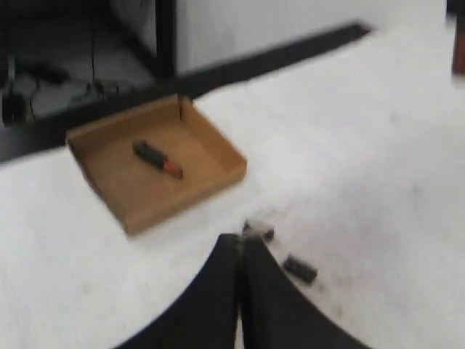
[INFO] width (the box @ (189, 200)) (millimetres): 162
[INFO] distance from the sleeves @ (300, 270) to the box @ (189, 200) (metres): 0.14
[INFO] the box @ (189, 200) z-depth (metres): 0.39
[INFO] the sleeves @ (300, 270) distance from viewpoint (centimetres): 37
